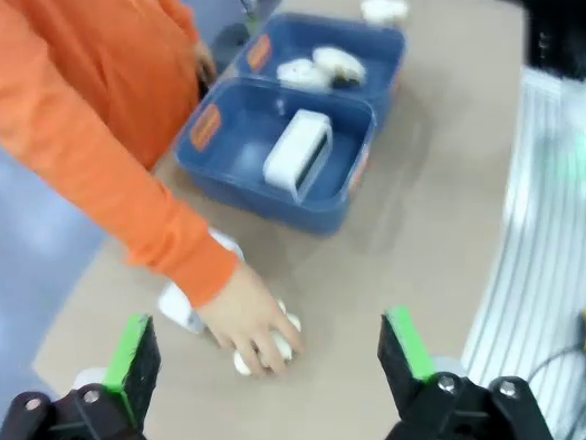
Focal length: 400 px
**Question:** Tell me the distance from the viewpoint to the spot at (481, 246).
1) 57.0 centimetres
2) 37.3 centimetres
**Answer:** 1) 57.0 centimetres

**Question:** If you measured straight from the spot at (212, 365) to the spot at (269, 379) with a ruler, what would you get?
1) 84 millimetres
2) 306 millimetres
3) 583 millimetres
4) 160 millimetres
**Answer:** 1) 84 millimetres

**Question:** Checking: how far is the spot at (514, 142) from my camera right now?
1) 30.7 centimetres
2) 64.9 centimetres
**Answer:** 2) 64.9 centimetres

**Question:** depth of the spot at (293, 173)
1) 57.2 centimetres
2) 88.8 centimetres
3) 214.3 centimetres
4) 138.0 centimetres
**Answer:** 1) 57.2 centimetres

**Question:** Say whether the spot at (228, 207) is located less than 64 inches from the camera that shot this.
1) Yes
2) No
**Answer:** 1) Yes

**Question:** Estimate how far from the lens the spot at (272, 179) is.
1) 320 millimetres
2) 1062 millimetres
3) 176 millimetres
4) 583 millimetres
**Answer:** 4) 583 millimetres

